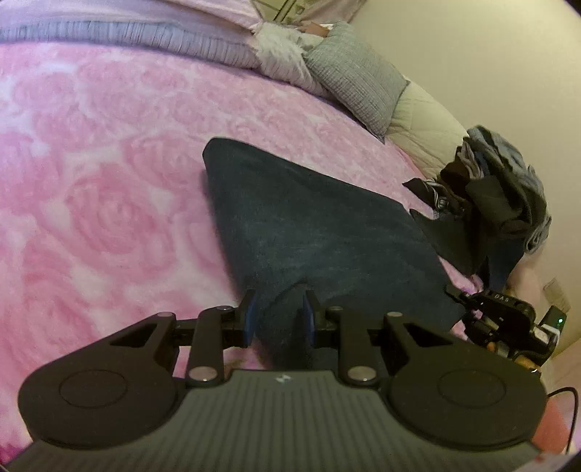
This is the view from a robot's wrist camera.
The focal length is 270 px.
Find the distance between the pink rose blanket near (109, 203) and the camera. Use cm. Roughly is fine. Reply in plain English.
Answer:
From where the picture was taken, the pink rose blanket near (109, 203) is about 20 cm away.
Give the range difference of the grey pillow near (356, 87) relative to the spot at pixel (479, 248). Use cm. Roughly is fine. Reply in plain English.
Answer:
Along the viewing axis, the grey pillow near (356, 87) lies beyond the spot at pixel (479, 248) by 36 cm.
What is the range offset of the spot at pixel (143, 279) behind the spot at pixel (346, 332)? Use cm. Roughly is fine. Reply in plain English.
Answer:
The camera's distance to the spot at pixel (143, 279) is greater than its distance to the spot at pixel (346, 332) by 9 cm.
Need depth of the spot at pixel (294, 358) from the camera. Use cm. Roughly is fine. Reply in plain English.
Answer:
From where the picture was taken, the spot at pixel (294, 358) is about 15 cm away.
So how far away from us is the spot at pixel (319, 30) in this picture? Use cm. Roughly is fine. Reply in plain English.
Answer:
The depth of the spot at pixel (319, 30) is 133 cm.
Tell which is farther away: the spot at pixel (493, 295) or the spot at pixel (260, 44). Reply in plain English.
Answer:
Of the pair the spot at pixel (493, 295) and the spot at pixel (260, 44), the one farther out is the spot at pixel (260, 44).
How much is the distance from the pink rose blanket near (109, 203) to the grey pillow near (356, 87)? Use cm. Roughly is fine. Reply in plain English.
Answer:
As the crow flies, the pink rose blanket near (109, 203) to the grey pillow near (356, 87) is 88 cm.
